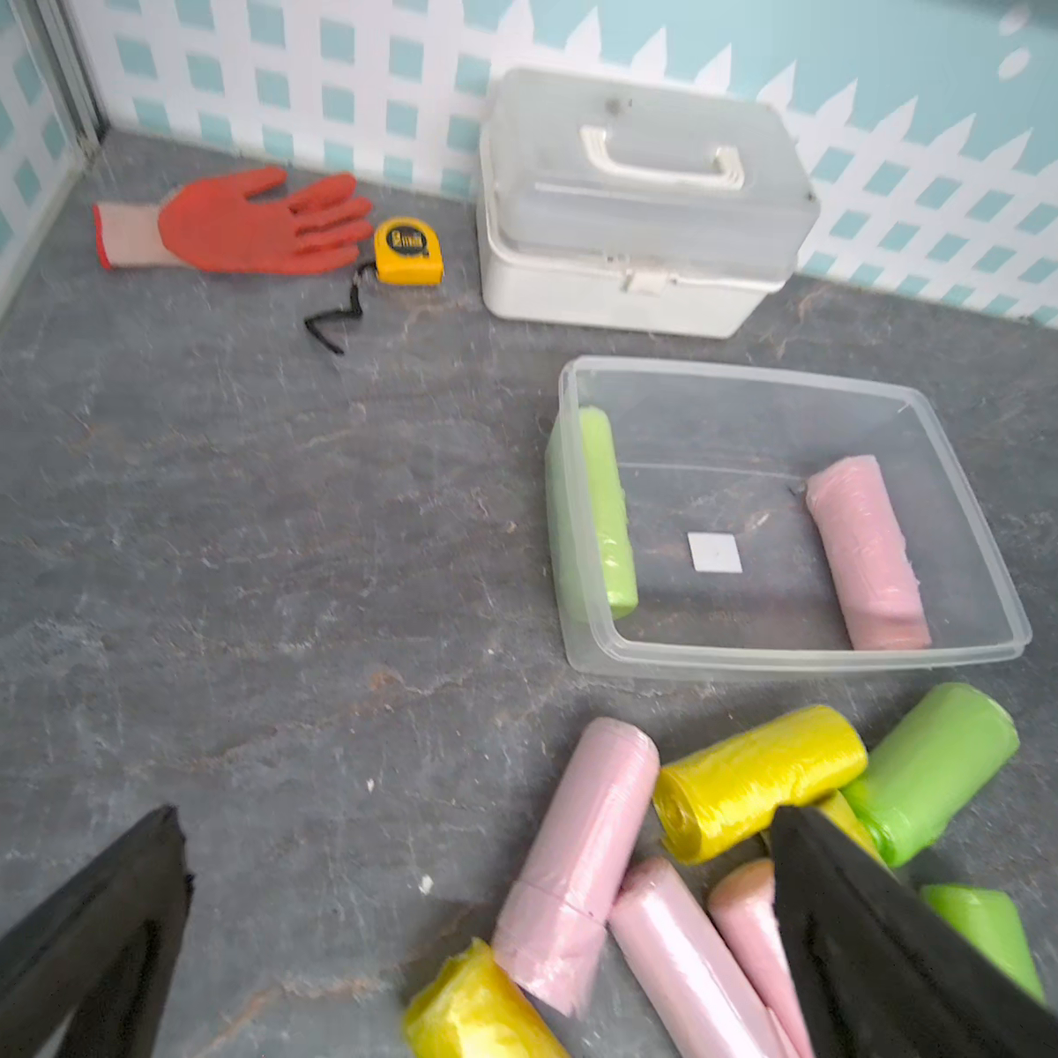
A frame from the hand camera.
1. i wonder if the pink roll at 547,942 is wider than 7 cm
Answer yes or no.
No.
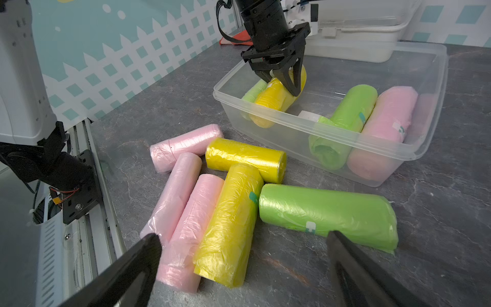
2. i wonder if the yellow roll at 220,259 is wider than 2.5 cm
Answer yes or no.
Yes.
